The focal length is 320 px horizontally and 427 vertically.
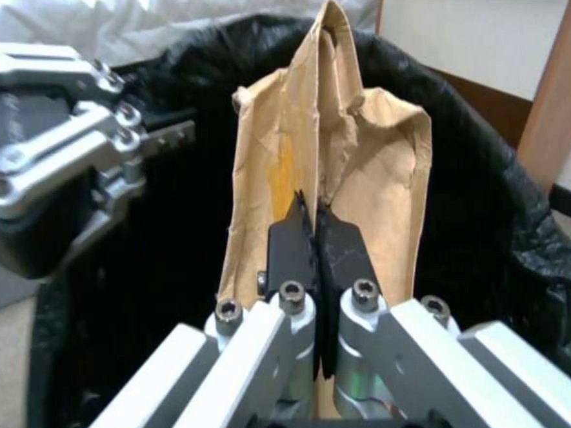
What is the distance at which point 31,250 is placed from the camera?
0.121 meters

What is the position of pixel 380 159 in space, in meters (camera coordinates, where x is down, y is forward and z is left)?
(-0.020, 0.158, -0.048)

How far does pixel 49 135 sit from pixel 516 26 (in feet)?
2.315

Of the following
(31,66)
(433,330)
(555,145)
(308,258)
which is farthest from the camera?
(555,145)

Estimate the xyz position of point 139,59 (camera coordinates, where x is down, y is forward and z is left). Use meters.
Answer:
(-0.208, 0.556, 0.262)

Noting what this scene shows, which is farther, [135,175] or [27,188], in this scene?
[135,175]

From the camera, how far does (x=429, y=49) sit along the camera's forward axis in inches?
27.72

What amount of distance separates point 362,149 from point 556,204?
0.961 meters

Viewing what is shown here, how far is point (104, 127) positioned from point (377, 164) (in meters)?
0.129

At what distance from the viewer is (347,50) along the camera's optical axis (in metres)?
0.146

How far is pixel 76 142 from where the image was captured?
0.129 m

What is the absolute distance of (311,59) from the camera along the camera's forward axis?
0.434 feet

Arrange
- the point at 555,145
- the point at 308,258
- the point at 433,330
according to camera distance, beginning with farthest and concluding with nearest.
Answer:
the point at 555,145 → the point at 308,258 → the point at 433,330

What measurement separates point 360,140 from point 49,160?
0.442ft

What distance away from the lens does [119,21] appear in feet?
1.655

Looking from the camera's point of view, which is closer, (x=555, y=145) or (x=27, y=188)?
(x=27, y=188)

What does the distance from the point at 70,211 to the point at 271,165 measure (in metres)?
0.090

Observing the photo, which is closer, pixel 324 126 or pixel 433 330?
pixel 433 330

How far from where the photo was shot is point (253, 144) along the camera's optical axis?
15.2cm

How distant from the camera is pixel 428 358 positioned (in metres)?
0.068

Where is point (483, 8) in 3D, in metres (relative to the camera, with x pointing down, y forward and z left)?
(-0.292, 0.597, -0.373)

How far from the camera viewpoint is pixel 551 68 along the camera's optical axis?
55.0 centimetres

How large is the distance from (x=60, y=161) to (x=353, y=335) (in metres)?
0.121
